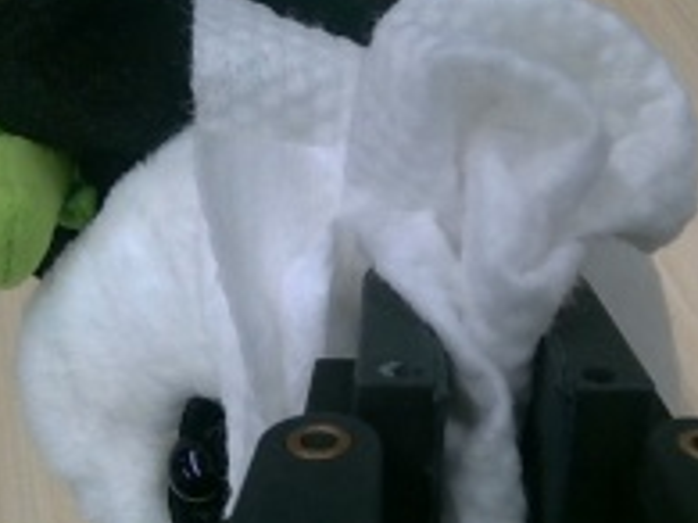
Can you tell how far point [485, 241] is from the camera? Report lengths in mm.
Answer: 87 millimeters
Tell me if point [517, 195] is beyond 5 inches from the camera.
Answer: no
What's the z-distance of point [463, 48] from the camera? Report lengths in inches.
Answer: 3.3 inches
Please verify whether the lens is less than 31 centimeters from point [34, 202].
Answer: yes
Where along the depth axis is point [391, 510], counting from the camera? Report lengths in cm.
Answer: 7.8 centimeters
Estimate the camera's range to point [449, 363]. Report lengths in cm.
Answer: 8.9 centimeters
